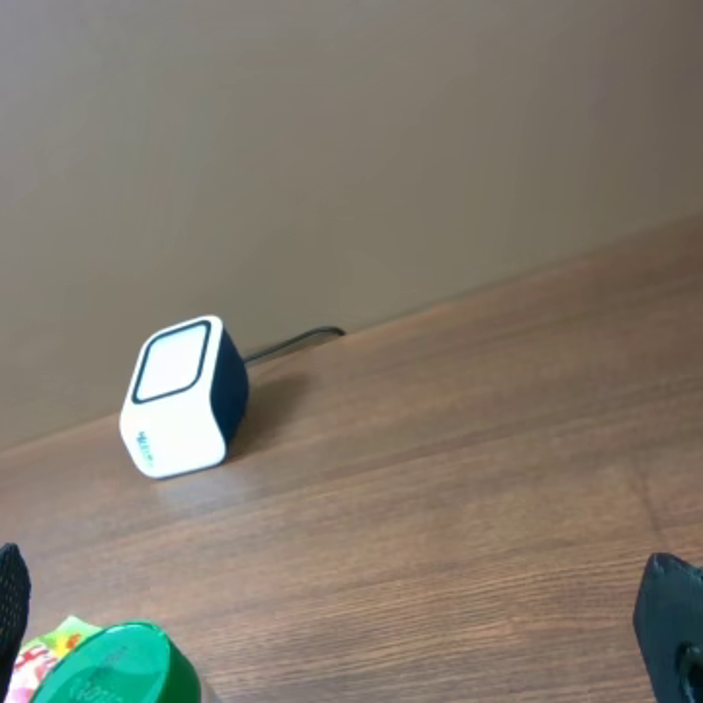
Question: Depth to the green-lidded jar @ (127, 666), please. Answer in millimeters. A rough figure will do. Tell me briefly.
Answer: Approximately 239 mm.

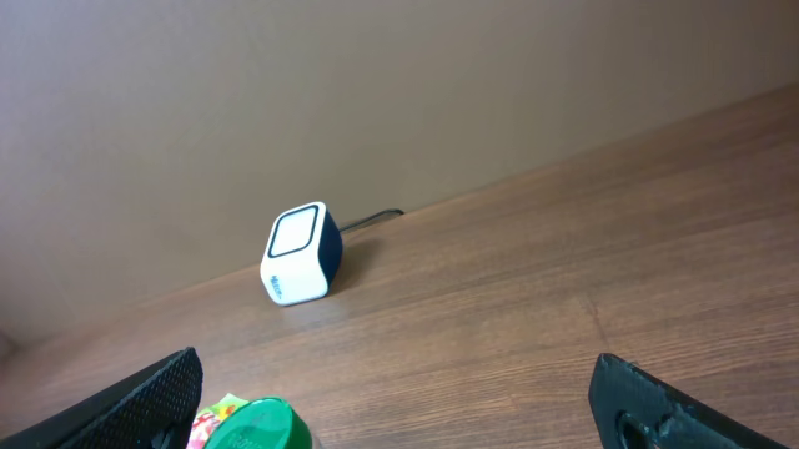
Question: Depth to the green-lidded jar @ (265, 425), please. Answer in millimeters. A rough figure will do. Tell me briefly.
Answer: Approximately 238 mm.

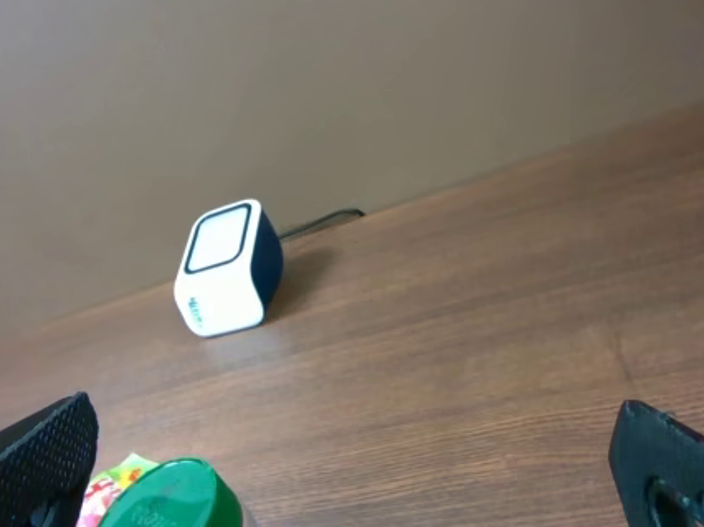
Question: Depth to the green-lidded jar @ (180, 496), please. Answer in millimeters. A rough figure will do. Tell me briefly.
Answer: Approximately 238 mm.

